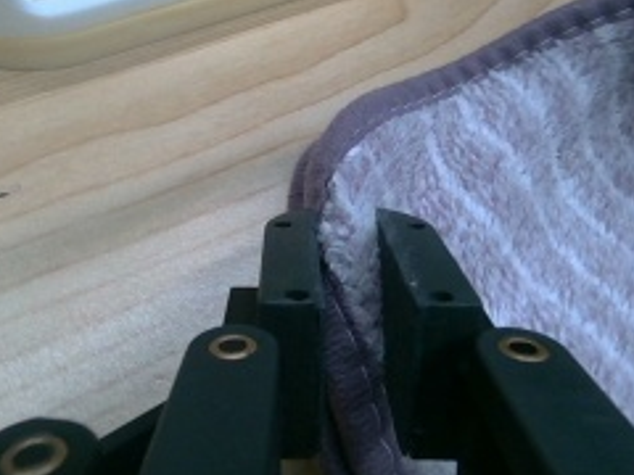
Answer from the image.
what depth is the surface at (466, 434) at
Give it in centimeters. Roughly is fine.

approx. 7 centimeters

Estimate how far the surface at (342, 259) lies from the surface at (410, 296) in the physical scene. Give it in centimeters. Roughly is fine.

approx. 2 centimeters

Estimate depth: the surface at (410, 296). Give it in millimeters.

approx. 76 millimeters

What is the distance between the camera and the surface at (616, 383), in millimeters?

approx. 103 millimeters

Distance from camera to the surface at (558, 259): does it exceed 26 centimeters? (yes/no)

no

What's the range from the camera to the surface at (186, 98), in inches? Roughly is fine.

approx. 6 inches

